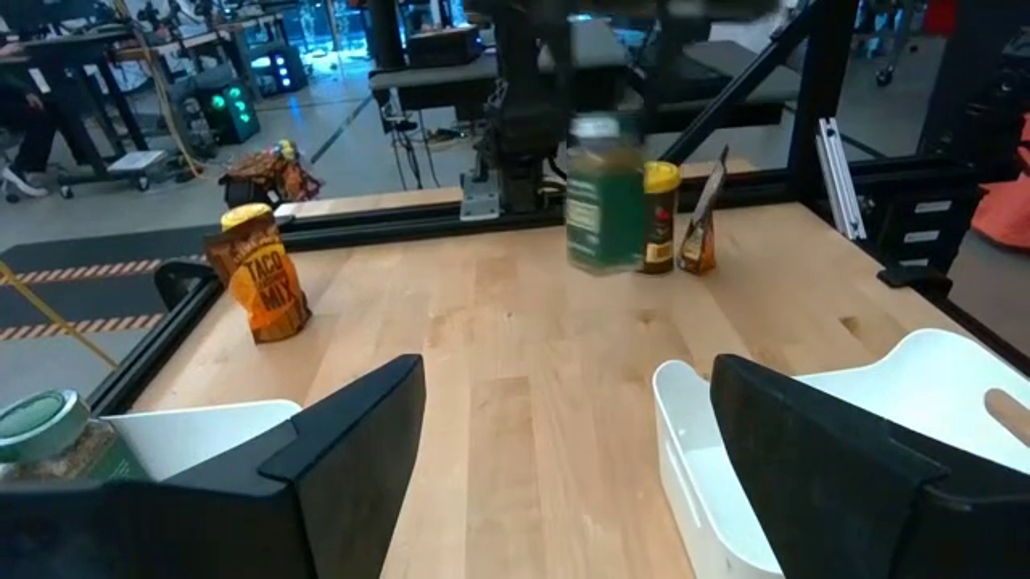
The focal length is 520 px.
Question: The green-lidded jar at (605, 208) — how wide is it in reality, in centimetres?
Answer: 5.3

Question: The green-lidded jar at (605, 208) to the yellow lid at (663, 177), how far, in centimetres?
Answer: 17.8

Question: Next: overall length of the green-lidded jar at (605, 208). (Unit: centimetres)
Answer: 10.4

